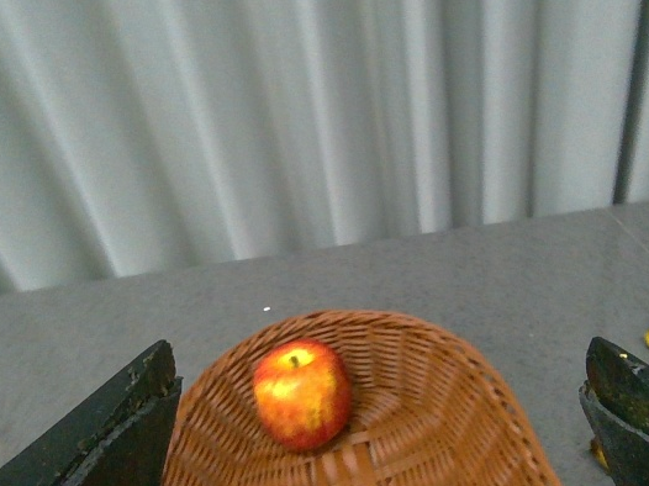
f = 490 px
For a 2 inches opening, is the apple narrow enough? no
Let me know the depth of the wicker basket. The camera is 13.6 inches from the wicker basket.
